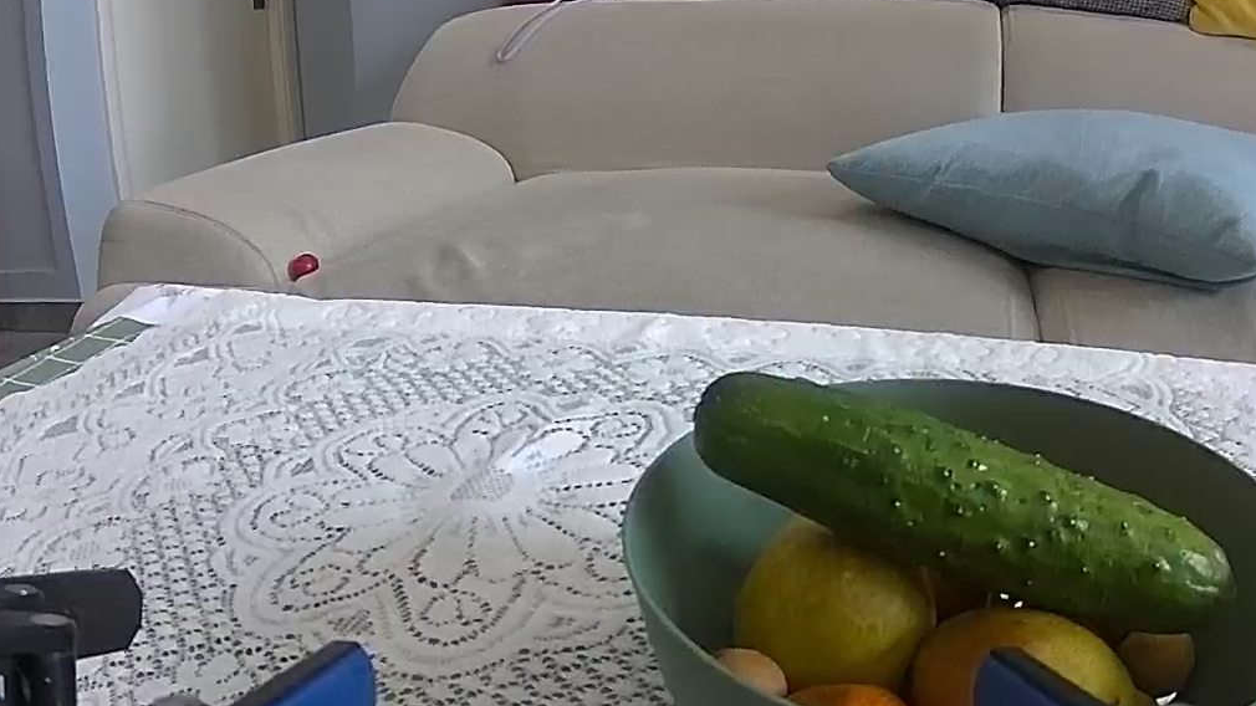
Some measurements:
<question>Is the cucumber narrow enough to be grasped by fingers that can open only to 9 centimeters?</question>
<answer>yes</answer>
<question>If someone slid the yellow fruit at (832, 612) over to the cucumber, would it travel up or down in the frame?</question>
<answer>up</answer>
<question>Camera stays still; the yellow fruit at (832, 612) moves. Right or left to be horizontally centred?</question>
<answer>left</answer>
